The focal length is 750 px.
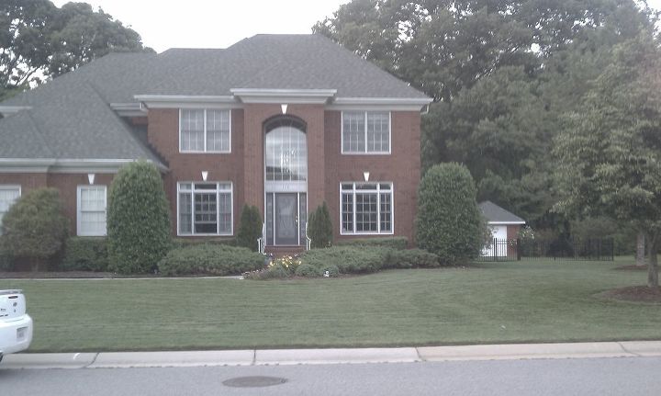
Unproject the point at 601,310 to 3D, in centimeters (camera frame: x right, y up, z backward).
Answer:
(557, -230, -1535)

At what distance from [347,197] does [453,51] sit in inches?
876

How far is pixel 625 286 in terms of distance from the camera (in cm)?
1909

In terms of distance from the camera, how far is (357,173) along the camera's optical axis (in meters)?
28.5

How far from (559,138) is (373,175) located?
41.4 ft

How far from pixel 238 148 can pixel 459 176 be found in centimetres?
834

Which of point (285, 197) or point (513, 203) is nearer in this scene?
point (285, 197)

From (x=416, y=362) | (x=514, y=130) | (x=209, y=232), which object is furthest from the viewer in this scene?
(x=514, y=130)

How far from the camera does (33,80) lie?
4972 centimetres

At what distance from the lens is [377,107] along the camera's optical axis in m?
28.4

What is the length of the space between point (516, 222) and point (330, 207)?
16.4 meters

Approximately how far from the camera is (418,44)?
46.5 meters

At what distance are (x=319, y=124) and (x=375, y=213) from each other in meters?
4.17

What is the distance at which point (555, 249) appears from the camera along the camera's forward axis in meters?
42.1

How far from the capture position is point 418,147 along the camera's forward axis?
28.6 metres

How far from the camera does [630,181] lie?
15.2 m

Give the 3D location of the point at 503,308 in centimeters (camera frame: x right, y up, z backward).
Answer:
(363, -231, -1567)

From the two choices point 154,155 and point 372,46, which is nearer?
point 154,155

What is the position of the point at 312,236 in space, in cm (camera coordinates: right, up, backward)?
(-63, -136, -2639)

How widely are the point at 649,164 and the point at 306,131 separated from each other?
14708 mm

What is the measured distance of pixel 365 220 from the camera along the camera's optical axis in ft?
94.0

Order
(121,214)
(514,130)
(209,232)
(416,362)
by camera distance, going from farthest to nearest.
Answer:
1. (514,130)
2. (209,232)
3. (121,214)
4. (416,362)

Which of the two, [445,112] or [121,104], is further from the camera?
[445,112]
